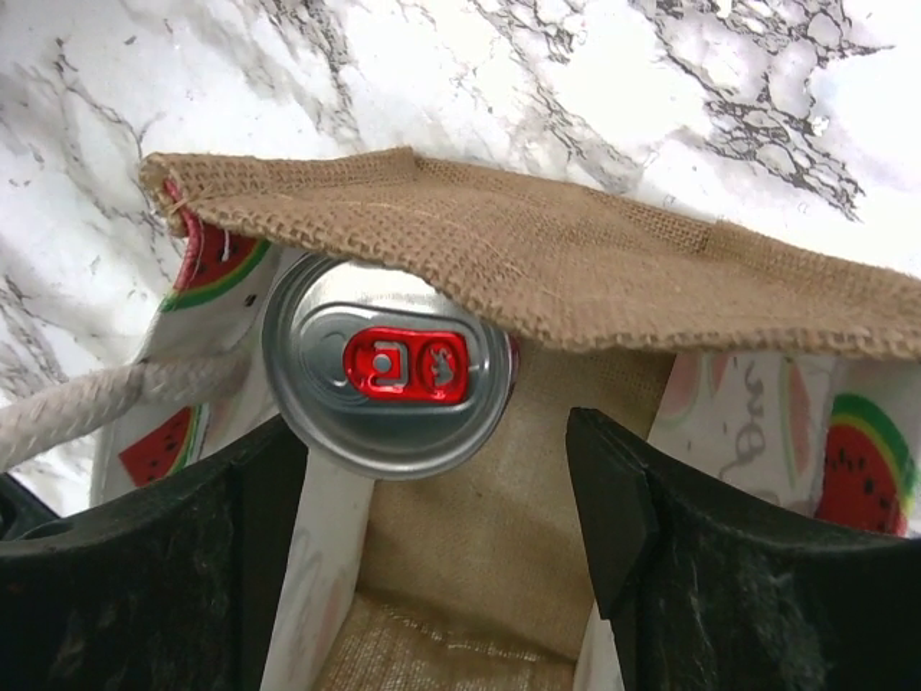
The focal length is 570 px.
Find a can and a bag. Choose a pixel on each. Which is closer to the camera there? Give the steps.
Can: pixel (392, 380), depth: about 11.1 cm
Bag: pixel (462, 590), depth: about 27.3 cm
Depths: 11.1 < 27.3
Closer: can
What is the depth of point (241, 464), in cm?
10.3
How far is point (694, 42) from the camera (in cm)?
20.4
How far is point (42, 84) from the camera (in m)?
0.255
